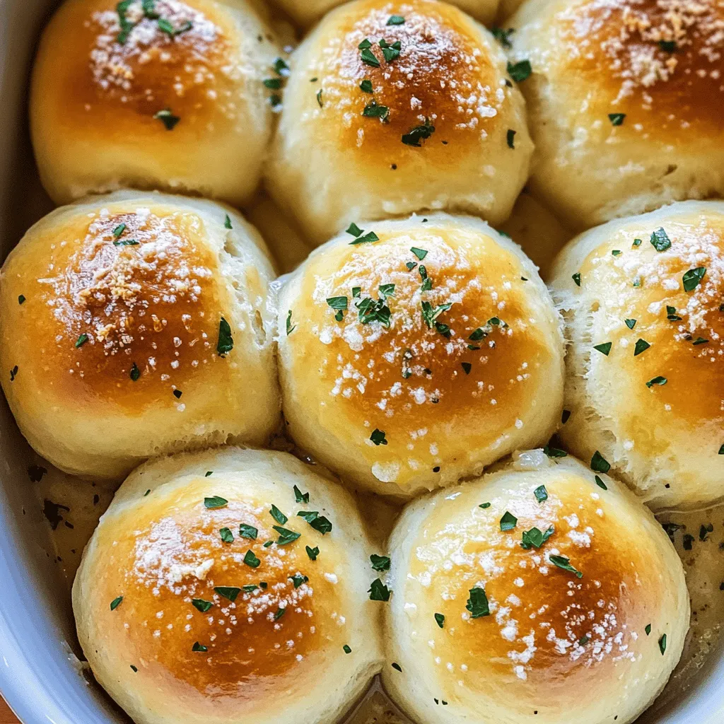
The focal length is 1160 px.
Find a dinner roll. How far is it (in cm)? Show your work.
Pixel: (417, 352)
Opposite edges: (282, 378), (558, 328)
Size in the image = sqrt((558 - 282)^2 + (378 - 328)^2) = 280 px
True size: about 6.5 cm
Depth = focal length * true size / size in the image = 1160 * 6.5 / 280 = 26.9 cm
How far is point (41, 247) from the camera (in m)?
0.279
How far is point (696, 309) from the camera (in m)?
0.267
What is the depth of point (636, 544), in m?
0.265
